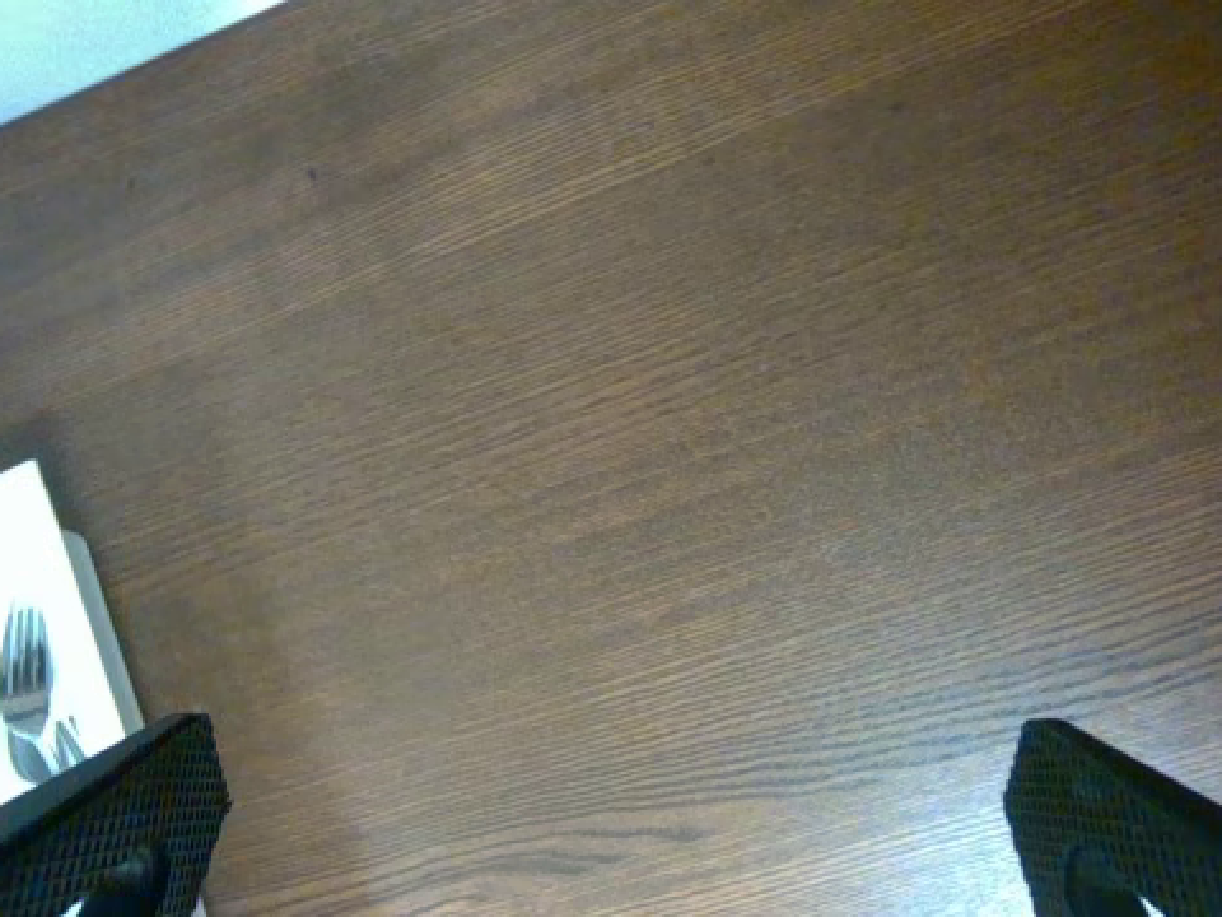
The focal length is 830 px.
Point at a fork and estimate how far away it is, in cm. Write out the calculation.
Pixel: (29, 661)
Edge pixels: (25, 607), (25, 739)
Apparent size = 739 - 607 = 132 px
Real size ≈ 5.7 cm
Depth = focal length × real size / apparent size = 830 × 5.7 / 132 = 35.8 cm
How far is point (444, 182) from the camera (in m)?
0.375
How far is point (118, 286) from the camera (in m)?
0.393
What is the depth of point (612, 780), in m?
0.346
